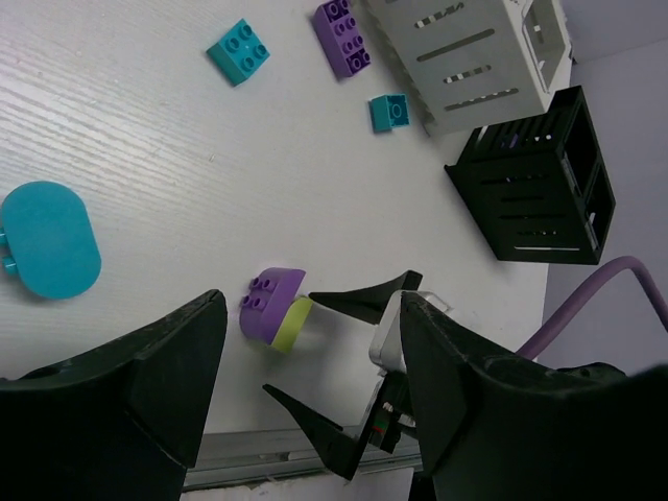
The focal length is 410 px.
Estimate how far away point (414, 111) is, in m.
0.460
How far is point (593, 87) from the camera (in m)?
0.798
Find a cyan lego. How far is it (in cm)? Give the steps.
Position in the image: (240, 52)
Opposite edges: (220, 69), (257, 38)
Size in the image = sqrt((257 - 220)^2 + (69 - 38)^2) = 48 px
Actual size: about 3.5 cm
Depth = focal length * actual size / size in the image = 410 * 3.5 / 48 = 29.9 cm
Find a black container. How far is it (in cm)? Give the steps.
Position in the image: (529, 176)
Opposite edges: (470, 209), (606, 169)
Size in the image = sqrt((606 - 470)^2 + (209 - 169)^2) = 142 px
Actual size: about 16.8 cm
Depth = focal length * actual size / size in the image = 410 * 16.8 / 142 = 48.5 cm
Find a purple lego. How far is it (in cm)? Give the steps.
Position in the image: (335, 25)
Opposite edges: (322, 46), (358, 31)
Size in the image = sqrt((358 - 322)^2 + (46 - 31)^2) = 39 px
Actual size: about 3.6 cm
Depth = focal length * actual size / size in the image = 410 * 3.6 / 39 = 37.8 cm
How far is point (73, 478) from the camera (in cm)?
6.5
